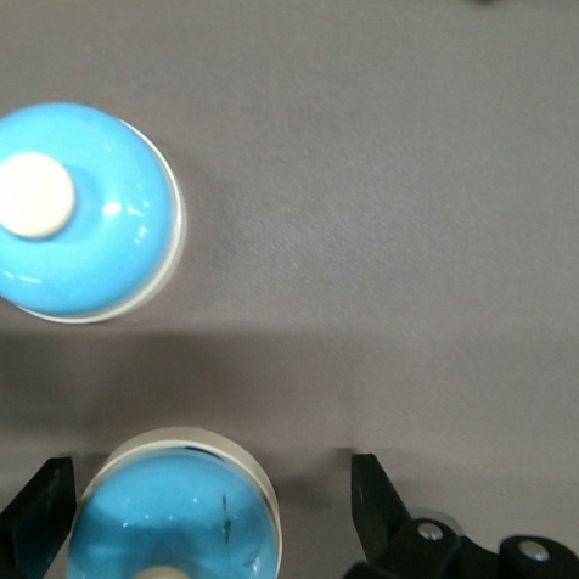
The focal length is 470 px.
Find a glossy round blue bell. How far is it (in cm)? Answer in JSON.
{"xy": [72, 224], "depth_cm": 11.2}
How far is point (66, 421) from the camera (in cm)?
15.0
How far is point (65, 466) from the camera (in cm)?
14.1
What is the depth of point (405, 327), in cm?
15.2
